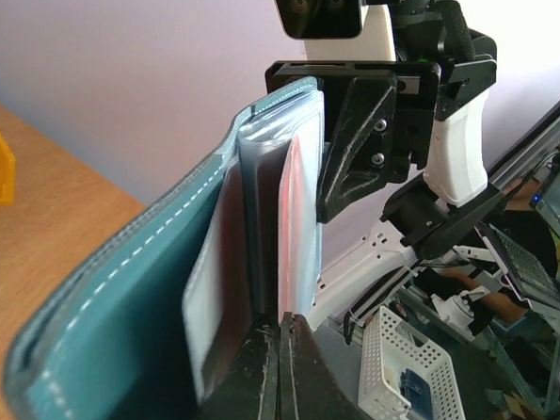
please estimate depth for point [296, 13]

7.1 inches

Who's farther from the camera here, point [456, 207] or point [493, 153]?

Point [493, 153]

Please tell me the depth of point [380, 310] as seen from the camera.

35.7 inches

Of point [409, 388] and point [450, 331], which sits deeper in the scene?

Point [450, 331]

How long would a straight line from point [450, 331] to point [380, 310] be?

23.6 inches

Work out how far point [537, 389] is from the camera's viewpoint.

117.9 inches

